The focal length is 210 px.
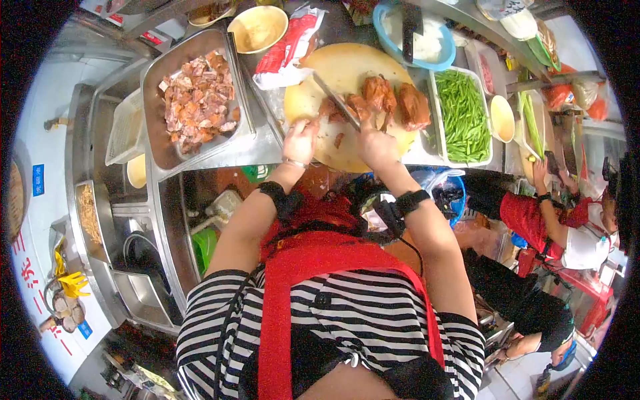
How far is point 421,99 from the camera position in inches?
16.78

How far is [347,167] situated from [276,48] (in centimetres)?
36.0

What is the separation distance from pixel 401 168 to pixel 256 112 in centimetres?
39.2

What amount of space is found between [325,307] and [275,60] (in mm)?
519

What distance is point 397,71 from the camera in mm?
446

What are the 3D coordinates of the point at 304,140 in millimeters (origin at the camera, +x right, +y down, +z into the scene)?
(-36, -133, 420)

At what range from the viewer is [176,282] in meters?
0.521

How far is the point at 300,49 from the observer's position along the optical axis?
1.203 ft

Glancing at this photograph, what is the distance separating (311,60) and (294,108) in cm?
14.3

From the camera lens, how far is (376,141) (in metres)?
0.370

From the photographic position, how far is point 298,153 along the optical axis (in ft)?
1.398

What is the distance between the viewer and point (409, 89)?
16.63 inches

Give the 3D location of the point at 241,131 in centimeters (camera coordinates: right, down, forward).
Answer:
(-14.8, -13.3, 34.3)

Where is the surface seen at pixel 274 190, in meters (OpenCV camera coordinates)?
(-0.090, -0.024, 0.384)

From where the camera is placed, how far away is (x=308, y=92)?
0.451 metres

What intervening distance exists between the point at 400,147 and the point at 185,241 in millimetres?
878

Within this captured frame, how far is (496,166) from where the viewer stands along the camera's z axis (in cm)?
56.1
